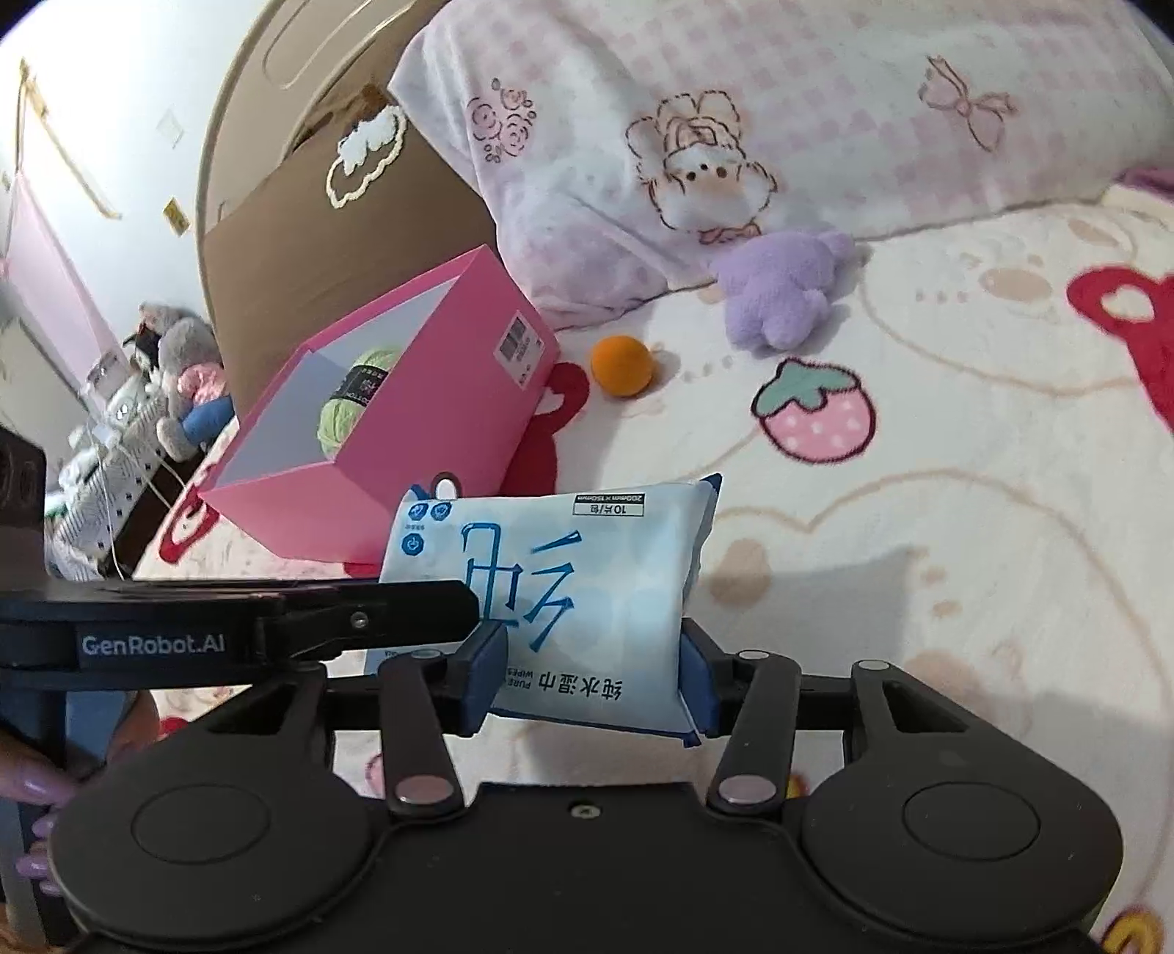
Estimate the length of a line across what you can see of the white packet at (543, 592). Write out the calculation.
Physical size ≈ 6.3 cm
Endpoints: (532, 717), (553, 495)
Apparent size = √((553 - 532)² + (717 - 495)²) = 223 px
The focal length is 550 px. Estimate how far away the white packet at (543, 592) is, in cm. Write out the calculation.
Distance = focal length × physical size / apparent size = 550 × 6.3 / 223 = 15.5 cm
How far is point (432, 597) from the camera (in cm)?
14.7
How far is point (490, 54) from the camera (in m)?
0.34
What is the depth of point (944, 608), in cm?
17.3
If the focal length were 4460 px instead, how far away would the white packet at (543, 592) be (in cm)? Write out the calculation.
Distance = focal length × physical size / apparent size = 4460 × 6.3 / 223 = 126.0 cm
